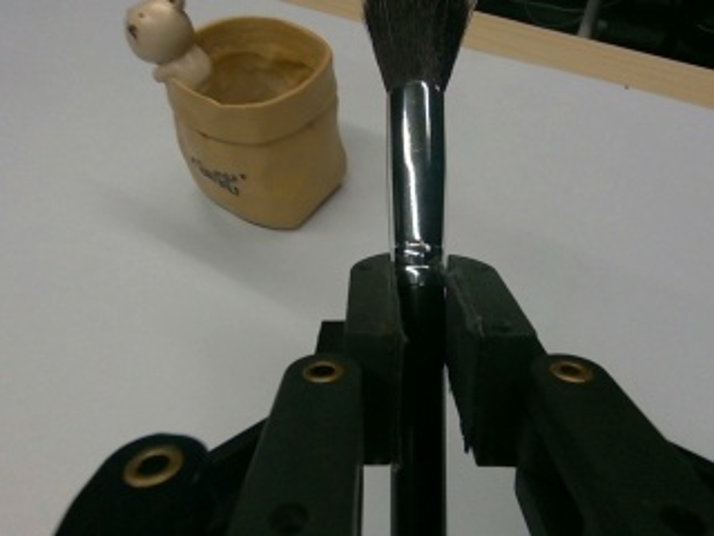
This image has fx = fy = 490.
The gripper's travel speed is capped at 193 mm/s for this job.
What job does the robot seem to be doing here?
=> It seems to be moving a brush, perhaps to put it in the tan container.
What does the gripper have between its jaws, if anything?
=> It is holding a brush with dark bristles and a black handle.
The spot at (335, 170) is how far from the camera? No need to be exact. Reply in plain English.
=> Depth: 250 millimetres.
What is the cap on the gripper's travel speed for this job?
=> The travel speed is capped at 193 mm/s.
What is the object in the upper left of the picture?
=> A tan sack-shaped pot with an animal figure
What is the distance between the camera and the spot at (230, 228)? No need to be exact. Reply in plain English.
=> I'd estimate 258 millimetres.
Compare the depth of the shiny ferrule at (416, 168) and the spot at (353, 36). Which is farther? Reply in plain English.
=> The spot at (353, 36) is more distant.
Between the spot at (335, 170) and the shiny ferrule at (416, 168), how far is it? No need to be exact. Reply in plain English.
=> Estimated: 167 millimetres.
